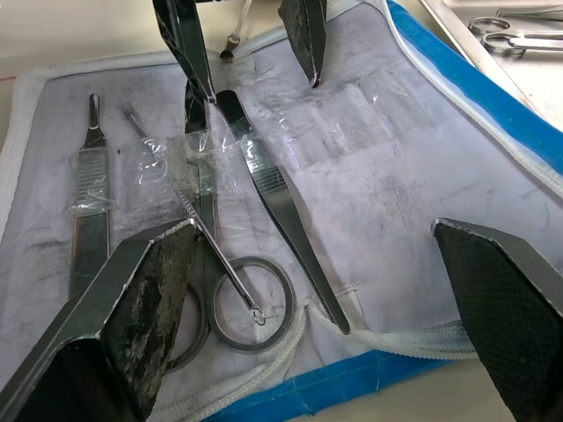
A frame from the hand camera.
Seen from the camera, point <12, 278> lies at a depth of 10 cm.
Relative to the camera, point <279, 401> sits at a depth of 8 cm.
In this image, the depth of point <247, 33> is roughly 20 cm.
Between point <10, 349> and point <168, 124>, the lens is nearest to point <10, 349>.
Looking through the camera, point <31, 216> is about 11 cm away.
